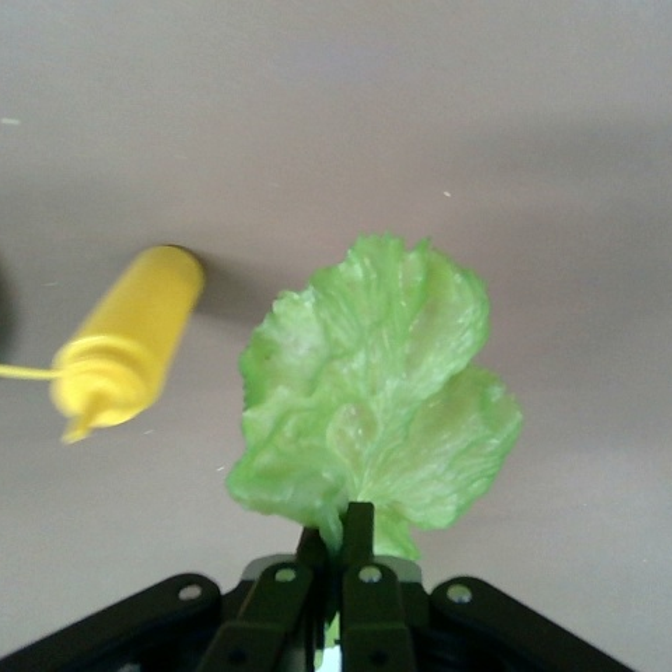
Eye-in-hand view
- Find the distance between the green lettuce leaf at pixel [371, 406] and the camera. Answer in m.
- 0.170 meters.
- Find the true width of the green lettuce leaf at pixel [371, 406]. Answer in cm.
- 9.0 centimeters.
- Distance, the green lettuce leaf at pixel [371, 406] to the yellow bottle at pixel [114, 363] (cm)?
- 14.5 centimeters.
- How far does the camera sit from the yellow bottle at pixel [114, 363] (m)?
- 0.250 meters.
